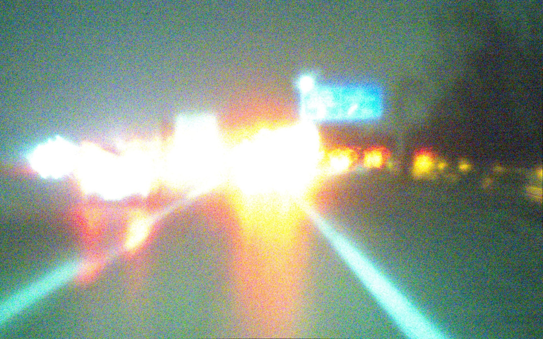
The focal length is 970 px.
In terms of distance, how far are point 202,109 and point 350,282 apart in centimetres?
4723

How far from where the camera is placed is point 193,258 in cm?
1420

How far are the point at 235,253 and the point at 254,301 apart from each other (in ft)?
15.3

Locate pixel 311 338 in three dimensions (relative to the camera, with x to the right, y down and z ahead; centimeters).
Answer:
(35, 142, 806)

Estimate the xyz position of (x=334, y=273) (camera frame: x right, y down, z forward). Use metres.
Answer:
(0.82, 1.36, 12.32)

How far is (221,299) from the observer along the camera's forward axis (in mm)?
10177

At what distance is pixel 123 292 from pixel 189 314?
132 centimetres

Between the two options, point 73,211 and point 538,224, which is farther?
point 73,211

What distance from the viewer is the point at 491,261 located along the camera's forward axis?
13.8m

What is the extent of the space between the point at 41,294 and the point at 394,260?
530cm

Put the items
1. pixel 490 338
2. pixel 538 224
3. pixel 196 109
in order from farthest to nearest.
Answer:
pixel 196 109 > pixel 538 224 > pixel 490 338

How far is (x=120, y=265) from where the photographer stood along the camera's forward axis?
12.8m

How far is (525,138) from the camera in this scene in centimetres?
4475

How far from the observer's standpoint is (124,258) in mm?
13497

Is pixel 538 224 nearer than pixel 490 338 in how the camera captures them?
No

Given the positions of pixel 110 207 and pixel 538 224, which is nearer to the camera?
pixel 538 224

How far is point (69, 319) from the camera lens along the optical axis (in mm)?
8718

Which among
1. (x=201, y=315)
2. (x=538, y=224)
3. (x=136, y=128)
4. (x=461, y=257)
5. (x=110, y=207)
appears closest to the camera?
(x=201, y=315)

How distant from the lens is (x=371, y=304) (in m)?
9.92

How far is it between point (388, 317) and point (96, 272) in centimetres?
474

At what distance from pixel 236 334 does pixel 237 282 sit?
3.22m

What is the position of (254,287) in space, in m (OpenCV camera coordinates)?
(-0.18, 1.40, 11.24)

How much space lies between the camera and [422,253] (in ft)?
48.1
